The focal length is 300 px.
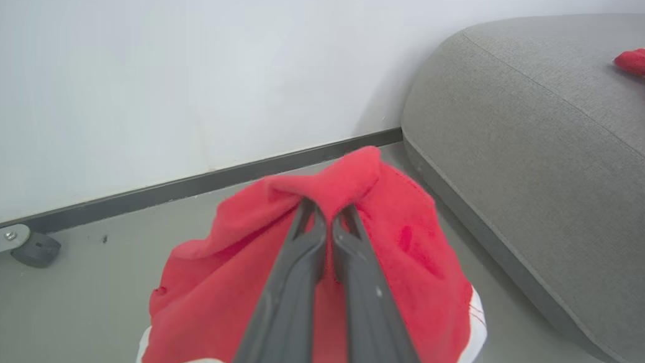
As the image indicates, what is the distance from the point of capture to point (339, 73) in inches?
22.26

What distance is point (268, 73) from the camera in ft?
1.653

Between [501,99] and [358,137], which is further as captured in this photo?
[358,137]

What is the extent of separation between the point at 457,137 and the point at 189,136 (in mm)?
466

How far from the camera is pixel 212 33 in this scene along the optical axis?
423 mm

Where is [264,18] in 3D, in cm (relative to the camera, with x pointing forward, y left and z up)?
(43.8, 8.4, 23.7)

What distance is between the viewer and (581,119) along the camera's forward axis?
14.48 inches

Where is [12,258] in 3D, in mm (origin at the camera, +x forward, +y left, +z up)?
(498, 538, -133)

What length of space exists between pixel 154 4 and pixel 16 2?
141mm

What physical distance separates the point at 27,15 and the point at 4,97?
0.118m

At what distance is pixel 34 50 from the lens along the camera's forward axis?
1.141ft

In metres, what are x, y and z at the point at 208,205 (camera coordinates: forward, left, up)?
(0.614, 0.230, -0.049)

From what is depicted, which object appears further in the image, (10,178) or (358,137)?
(358,137)

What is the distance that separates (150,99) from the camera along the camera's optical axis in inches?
17.81

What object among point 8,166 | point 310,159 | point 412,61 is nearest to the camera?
point 8,166

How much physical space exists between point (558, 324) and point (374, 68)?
1.745 ft

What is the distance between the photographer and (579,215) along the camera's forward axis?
1.224ft

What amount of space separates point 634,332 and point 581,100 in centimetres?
29.8

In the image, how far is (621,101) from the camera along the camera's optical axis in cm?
36.3

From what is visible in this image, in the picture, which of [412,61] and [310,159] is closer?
[412,61]

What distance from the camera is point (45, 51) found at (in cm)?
35.3

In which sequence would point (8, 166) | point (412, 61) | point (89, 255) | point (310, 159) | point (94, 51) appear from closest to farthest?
point (94, 51)
point (8, 166)
point (89, 255)
point (412, 61)
point (310, 159)

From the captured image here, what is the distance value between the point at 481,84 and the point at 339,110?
0.894 feet
